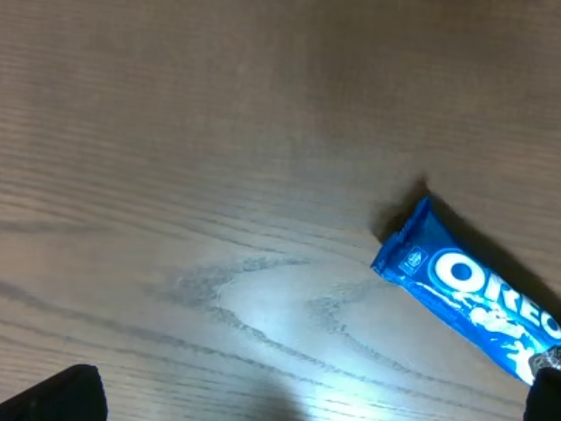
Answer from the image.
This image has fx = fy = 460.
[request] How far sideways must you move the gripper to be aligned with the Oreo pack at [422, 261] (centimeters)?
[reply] 6.6 centimeters to the right
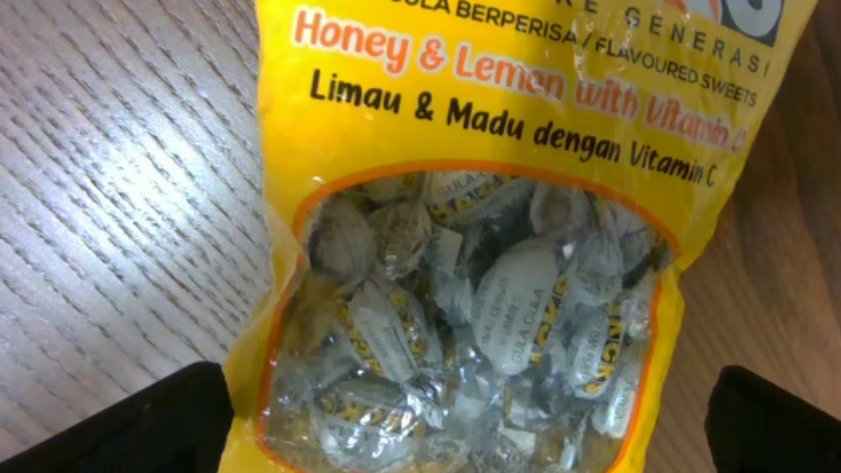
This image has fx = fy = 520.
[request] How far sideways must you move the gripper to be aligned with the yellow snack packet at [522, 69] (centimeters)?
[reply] 1.0 centimeters to the right
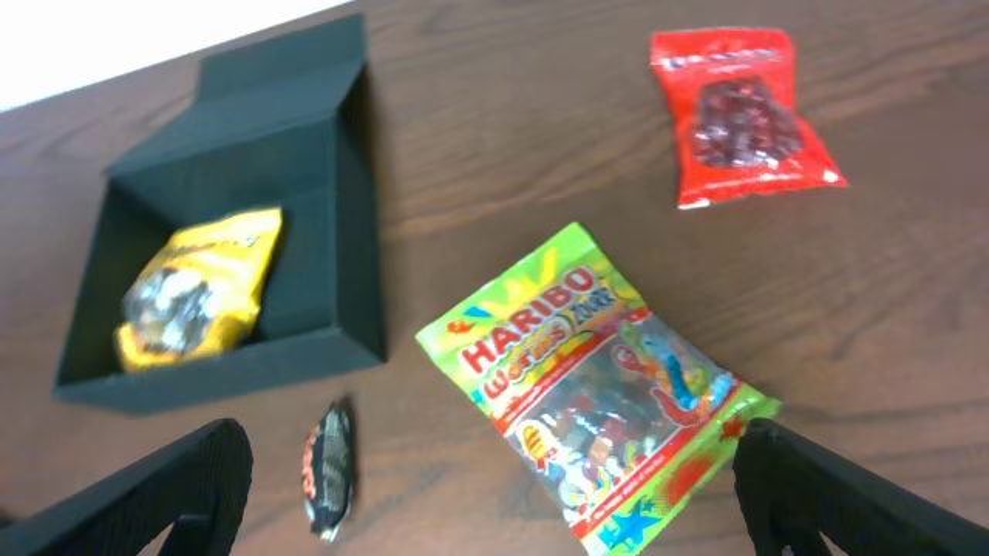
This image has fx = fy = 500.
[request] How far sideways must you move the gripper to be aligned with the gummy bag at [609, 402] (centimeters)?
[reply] 7.1 centimeters to the right
